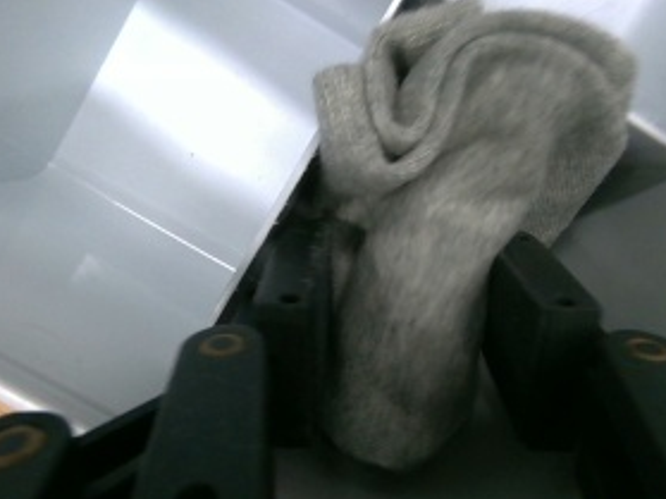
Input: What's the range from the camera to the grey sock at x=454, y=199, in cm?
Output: Estimated at 7.8 cm.
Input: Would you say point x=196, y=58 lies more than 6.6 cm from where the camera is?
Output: Yep
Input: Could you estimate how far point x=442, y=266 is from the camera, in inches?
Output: Somewhere near 3.1 in.
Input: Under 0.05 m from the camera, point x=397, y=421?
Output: Nope
